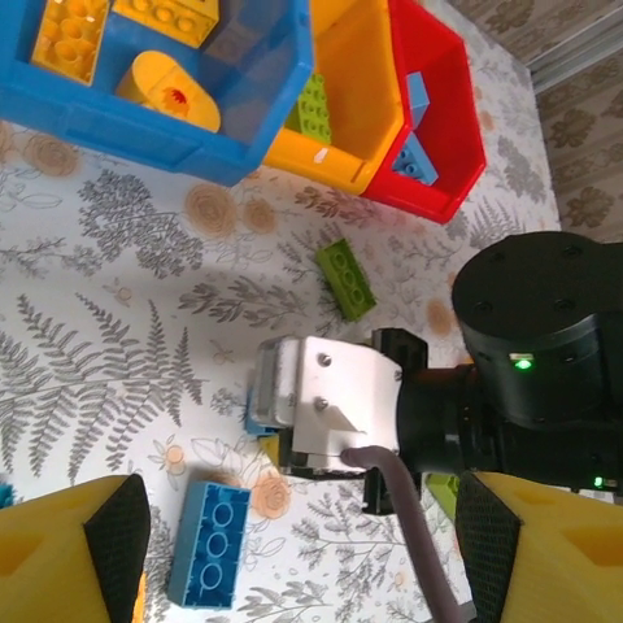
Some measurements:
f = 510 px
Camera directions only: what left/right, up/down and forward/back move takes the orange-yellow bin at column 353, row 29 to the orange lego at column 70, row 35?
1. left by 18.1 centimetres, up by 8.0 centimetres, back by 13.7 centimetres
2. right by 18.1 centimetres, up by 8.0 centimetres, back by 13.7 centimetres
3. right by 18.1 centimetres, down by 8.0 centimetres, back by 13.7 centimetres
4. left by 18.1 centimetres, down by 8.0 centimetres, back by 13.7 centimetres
4. left by 18.1 centimetres, down by 8.0 centimetres, back by 13.7 centimetres
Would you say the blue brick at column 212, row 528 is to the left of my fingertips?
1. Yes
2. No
1. Yes
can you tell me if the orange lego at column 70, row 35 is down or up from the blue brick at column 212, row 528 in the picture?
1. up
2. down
1. up
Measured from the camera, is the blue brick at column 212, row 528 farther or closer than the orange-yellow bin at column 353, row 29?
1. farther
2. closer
2. closer
